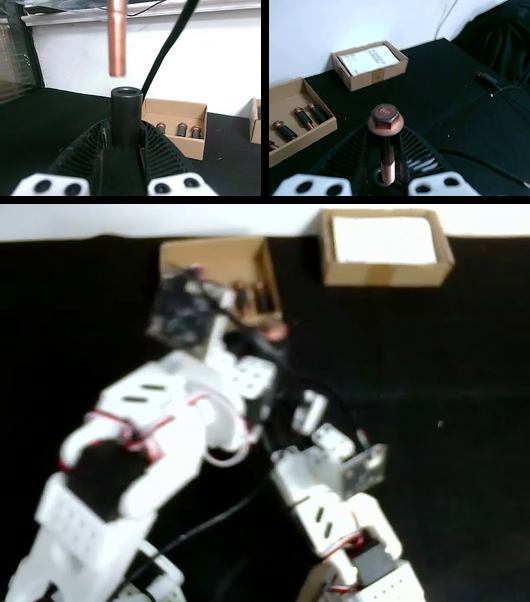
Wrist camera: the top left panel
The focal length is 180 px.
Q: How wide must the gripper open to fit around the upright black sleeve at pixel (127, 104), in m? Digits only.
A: 0.020
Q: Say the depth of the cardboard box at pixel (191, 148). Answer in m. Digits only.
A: 0.333
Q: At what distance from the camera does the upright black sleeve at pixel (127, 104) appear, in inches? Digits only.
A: 4.6
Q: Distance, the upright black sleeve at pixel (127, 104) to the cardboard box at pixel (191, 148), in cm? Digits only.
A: 25.9
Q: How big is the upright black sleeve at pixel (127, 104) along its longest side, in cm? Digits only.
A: 4.3
